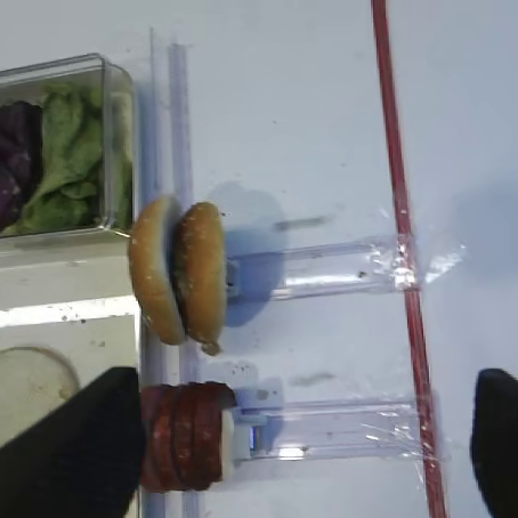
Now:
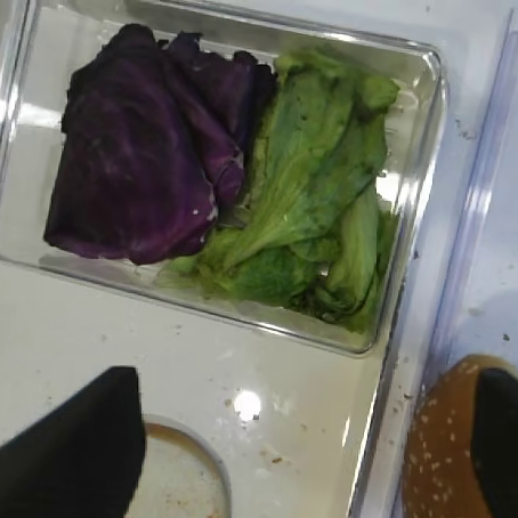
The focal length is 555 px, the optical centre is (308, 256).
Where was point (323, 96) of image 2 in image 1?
[66, 107]
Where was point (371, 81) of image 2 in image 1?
[94, 93]
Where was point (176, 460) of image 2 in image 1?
[32, 361]
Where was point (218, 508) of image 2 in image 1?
[65, 384]
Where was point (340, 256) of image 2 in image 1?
[99, 191]
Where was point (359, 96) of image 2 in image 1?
[88, 101]
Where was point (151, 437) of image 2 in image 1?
[14, 352]
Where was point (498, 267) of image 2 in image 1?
[206, 174]
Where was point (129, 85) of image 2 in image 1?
out of view
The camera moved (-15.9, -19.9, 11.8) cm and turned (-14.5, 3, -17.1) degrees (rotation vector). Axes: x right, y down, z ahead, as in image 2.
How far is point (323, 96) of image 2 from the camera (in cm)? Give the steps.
Same point in image 1: (66, 107)
Lens distortion: small
Without the rotation = (66, 107) rotated by (14.5, -3, 17.1) degrees = (83, -146)
Parallax in y = -146 − 96 = -242 px
Pixels from centre = -146 − 256 = -402 px
Depth = (focal length × move down − pixels from centre × move ahead) ÷ parallax = (555 × (-19.9) − (-402) × 11.8) ÷ (-242) = (-11044.5 − (-4743.6)) ÷ (-242) = -6300.9 ÷ (-242) = 26.0 cm
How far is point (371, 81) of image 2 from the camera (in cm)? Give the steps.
Same point in image 1: (94, 93)
Lens distortion: small
Without the rotation = (94, 93) rotated by (14.5, -3, 17.1) degrees = (119, -153)
Parallax in x = 119 − 371 = -252 px
Pixels from centre = 119 − 308 = -189 px
Depth = (focal length × move right − pixels from centre × move ahead) ÷ parallax = (555 × (-15.9) − (-189) × 11.8) ÷ (-252) = (-8824.5 − (-2230.2)) ÷ (-252) = -6594.3 ÷ (-252) = 26.2 cm
